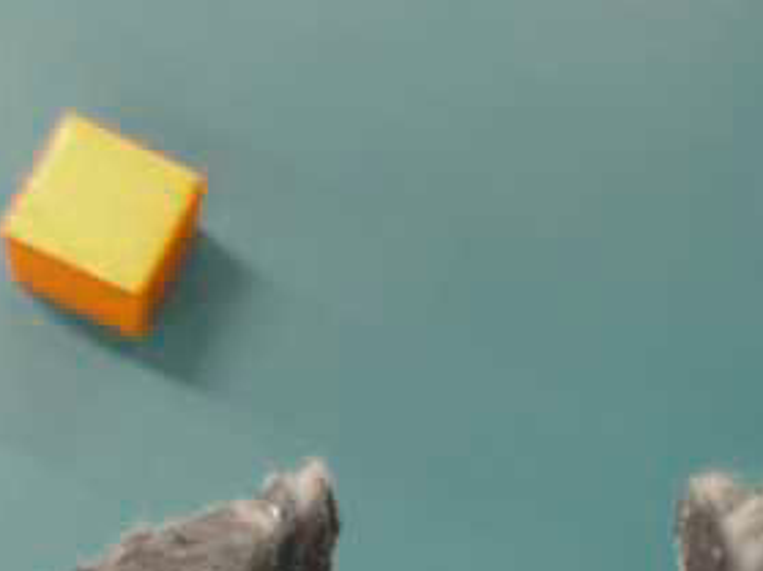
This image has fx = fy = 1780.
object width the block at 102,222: 3 centimeters
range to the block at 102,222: 30 centimeters
